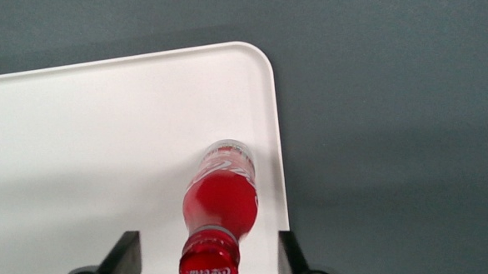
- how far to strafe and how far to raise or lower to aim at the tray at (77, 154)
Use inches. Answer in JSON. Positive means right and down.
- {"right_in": -6, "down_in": 0}
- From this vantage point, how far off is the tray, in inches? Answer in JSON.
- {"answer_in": 13}
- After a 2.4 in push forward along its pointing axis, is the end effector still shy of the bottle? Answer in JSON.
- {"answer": false}
